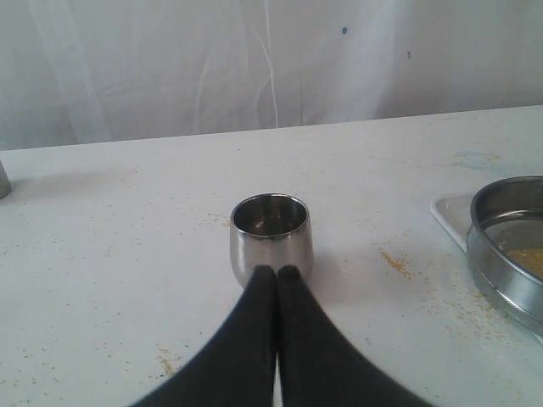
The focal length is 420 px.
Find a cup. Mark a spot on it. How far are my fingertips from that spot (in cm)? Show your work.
Where the fingertips would meet: at (276, 296), depth ≈ 12.0 cm
Cup: at (270, 225), depth ≈ 38.6 cm
Ahead = object depth − fingertip depth = 38.6 − 12.0 = 26.6 cm
Right of the fingertips ≈ -0.2 cm
Down from the fingertips ≈ 0.6 cm
Straight-line distance = √(ahead² + right² + down²) = √(26.6² + (-0.2)² + 0.6²) = 26.6 cm
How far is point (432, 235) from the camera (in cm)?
43.8
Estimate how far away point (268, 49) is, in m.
0.728
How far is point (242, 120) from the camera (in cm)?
78.8
